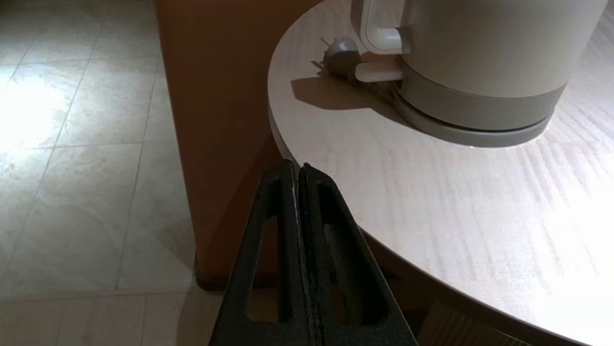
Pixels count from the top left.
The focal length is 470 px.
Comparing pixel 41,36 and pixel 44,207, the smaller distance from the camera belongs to pixel 44,207.
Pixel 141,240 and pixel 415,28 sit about 1.1 meters from each other.
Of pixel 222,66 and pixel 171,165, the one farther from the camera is pixel 171,165.
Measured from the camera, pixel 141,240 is 1.3 meters away.
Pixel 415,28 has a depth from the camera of 0.4 meters.
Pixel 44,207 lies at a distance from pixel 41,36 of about 1.2 meters.
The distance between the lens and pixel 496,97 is 0.4 meters.
